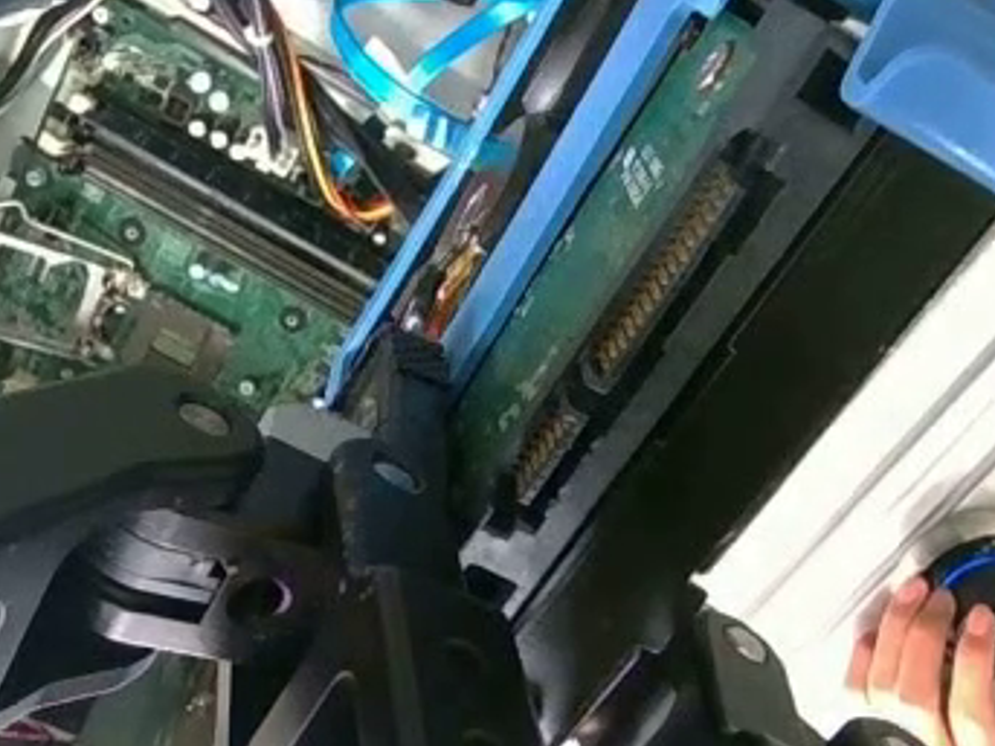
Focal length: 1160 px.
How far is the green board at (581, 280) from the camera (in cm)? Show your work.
Actual size: about 5.8 cm
Edges: (459, 472), (746, 25)
Apparent size = sqrt((746 - 459)^2 + (472 - 25)^2) = 531 px
Depth = focal length * actual size / apparent size = 1160 * 5.8 / 531 = 12.7 cm
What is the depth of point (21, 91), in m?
0.446
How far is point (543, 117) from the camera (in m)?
0.170
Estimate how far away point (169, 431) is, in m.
0.105
